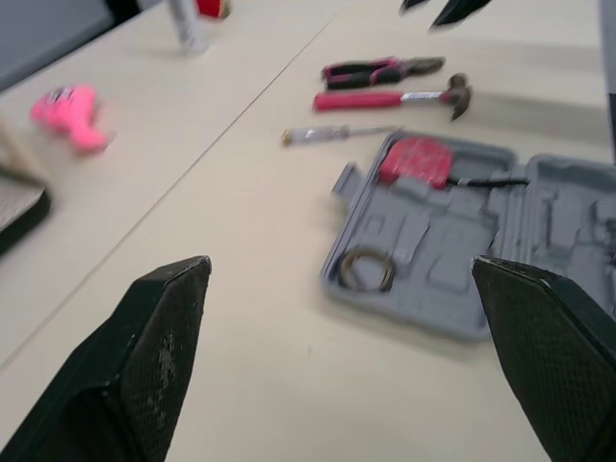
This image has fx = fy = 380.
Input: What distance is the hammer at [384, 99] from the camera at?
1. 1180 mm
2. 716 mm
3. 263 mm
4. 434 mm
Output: 4.
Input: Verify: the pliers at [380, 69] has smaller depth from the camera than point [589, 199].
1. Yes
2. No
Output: 2.
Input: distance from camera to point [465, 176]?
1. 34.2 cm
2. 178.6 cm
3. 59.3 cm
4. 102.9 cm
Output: 1.
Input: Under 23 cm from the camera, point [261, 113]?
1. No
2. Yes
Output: 1.
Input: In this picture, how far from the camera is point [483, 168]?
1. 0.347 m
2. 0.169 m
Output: 1.
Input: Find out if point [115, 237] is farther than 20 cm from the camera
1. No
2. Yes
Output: 2.
